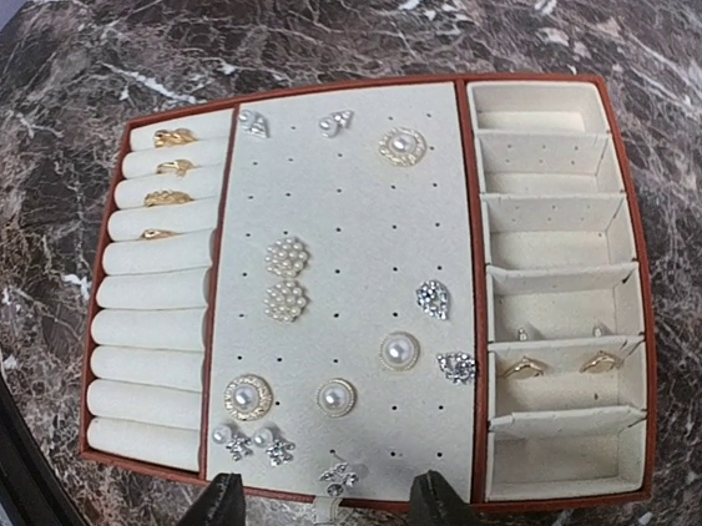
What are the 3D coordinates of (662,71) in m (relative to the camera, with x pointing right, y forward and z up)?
(0.157, 0.161, 0.096)

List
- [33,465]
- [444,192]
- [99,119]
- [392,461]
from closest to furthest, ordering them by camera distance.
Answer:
[392,461] → [444,192] → [33,465] → [99,119]

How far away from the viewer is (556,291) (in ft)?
0.46

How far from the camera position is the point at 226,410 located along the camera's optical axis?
132mm

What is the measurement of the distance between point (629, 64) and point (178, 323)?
23.4 centimetres

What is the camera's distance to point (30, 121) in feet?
0.78

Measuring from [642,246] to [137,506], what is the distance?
8.84 inches

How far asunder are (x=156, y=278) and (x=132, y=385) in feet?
0.14

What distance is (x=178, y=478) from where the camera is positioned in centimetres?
12.9

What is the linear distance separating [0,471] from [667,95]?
40.9 cm

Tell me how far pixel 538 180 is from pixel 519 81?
0.04 metres

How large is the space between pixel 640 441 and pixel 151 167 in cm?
21.4

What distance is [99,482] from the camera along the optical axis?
15.6 centimetres

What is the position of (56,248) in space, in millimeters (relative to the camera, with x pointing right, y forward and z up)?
(-161, 196, 9)

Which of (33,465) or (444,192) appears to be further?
(33,465)

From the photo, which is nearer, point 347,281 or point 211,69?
point 347,281

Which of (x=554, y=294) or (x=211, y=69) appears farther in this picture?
(x=211, y=69)

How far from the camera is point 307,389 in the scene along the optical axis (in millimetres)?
130

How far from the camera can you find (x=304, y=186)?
0.492 feet

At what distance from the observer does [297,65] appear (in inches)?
7.73

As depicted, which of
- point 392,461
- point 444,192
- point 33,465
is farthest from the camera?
point 33,465

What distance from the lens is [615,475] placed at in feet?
0.40

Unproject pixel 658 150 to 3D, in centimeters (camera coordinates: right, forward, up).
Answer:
(13.7, 15.2, 5.1)
